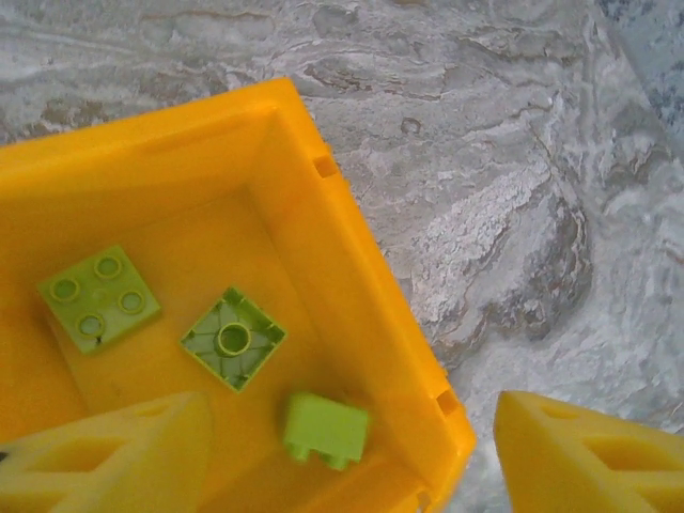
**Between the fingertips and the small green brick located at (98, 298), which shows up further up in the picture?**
The small green brick located at (98, 298)

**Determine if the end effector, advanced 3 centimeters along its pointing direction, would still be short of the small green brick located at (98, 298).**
Yep

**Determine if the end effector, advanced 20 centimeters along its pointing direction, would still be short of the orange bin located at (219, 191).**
Nope

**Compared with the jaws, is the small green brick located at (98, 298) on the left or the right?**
Left

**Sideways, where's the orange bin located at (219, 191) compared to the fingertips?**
Left by 5.9 centimeters

